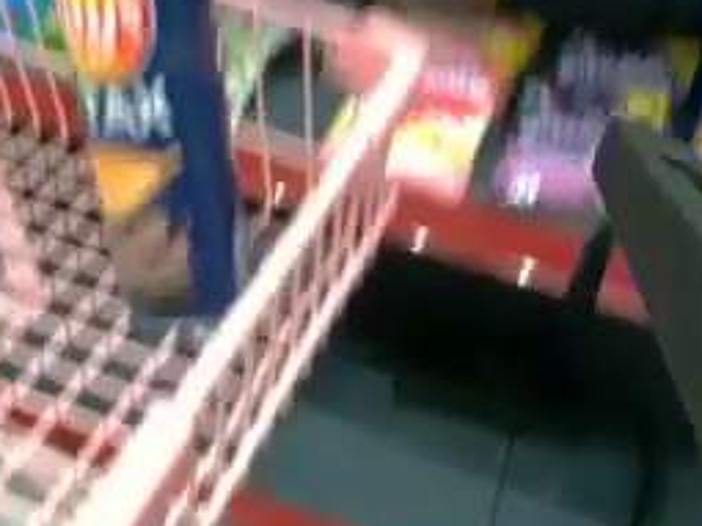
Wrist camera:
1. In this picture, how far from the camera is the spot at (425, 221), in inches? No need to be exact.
That's 27 in.
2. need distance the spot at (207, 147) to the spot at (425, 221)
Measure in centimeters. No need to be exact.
About 33 cm, straight-line.
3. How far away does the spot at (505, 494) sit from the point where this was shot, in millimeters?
Its depth is about 965 mm.
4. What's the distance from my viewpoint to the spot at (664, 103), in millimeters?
Depth: 749 mm.
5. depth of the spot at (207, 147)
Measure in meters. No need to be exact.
About 0.36 m.
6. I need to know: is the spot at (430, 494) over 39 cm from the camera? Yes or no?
yes
